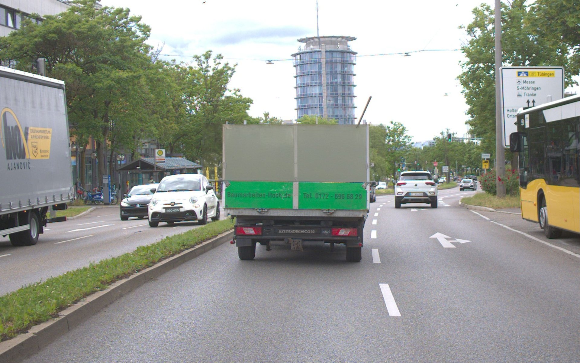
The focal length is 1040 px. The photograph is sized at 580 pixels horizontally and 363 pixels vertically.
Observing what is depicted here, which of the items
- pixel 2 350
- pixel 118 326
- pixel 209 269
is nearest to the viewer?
pixel 2 350

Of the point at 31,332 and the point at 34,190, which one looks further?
the point at 34,190

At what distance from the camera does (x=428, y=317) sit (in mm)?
10810

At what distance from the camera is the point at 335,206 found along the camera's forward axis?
1477 centimetres

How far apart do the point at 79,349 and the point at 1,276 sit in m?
7.07

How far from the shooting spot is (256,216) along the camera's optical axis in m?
14.8

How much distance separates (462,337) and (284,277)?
5.30m

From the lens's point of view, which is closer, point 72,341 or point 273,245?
point 72,341

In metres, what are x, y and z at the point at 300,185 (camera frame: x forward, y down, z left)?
(14.78, 0.11, -0.18)

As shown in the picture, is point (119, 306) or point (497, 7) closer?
point (119, 306)

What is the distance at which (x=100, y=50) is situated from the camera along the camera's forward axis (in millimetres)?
62655

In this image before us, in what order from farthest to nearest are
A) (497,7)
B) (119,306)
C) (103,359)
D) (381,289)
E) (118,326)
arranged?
1. (497,7)
2. (381,289)
3. (119,306)
4. (118,326)
5. (103,359)

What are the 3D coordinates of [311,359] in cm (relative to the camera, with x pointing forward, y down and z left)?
(829, 144, -19)

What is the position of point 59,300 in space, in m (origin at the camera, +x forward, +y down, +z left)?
(9.92, 1.17, 2.19)

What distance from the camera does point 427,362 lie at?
8.16m

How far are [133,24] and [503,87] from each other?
29245 millimetres

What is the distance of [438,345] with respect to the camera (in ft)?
29.6

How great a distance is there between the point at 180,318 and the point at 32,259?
8.86 metres

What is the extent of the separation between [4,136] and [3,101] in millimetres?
734

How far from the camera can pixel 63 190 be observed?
24098 millimetres

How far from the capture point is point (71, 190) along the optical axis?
24367mm

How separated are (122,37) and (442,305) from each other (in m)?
52.2

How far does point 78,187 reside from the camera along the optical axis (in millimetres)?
25013
